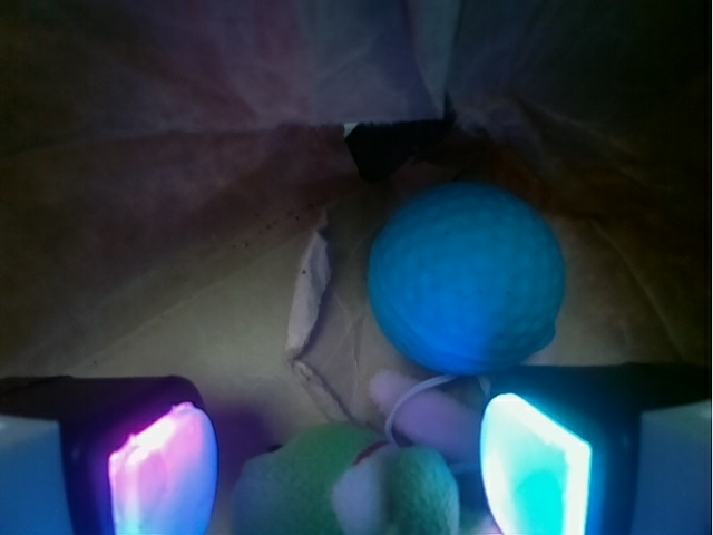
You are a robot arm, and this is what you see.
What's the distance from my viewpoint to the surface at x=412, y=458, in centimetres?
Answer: 5.8 cm.
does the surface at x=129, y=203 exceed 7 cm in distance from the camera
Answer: Yep.
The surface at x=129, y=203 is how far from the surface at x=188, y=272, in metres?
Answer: 0.023 m.
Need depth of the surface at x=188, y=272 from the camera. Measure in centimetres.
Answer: 10.0 cm.
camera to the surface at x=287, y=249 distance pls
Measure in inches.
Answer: 4.1 in.
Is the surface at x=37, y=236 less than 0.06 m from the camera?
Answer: Nope.
